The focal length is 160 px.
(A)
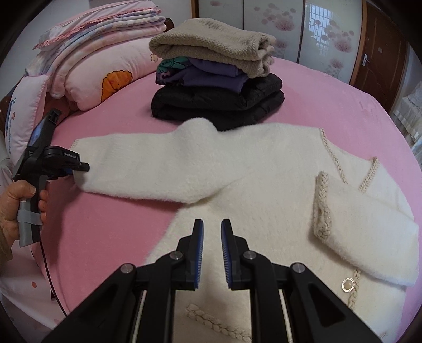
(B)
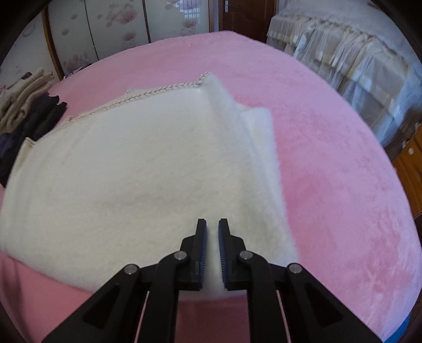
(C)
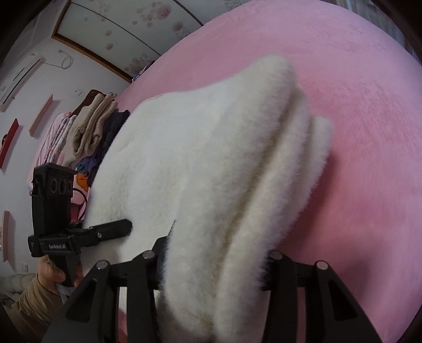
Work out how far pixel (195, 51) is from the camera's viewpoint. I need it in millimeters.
492 mm.
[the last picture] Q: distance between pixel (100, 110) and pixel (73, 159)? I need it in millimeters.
Estimated: 207 mm.
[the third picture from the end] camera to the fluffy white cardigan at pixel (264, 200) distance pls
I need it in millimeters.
222 mm, roughly.
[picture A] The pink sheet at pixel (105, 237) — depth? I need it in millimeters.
Maybe 198 mm.
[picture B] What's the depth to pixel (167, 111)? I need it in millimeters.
205 mm.
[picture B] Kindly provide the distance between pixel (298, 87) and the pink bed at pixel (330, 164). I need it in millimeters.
Just about 209 mm.
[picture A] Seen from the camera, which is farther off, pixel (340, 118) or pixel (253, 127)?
Farther: pixel (340, 118)
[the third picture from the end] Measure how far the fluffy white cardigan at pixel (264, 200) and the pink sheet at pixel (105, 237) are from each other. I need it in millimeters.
Straight line: 245 mm.
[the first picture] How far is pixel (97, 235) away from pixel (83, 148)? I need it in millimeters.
About 249 mm apart.
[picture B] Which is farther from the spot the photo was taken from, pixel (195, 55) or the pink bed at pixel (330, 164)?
Pixel (195, 55) is further.
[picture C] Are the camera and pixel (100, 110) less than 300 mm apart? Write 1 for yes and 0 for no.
0
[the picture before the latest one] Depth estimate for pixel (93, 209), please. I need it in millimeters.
Maybe 135 mm.
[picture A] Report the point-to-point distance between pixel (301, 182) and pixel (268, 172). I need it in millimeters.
Estimated: 60 mm.
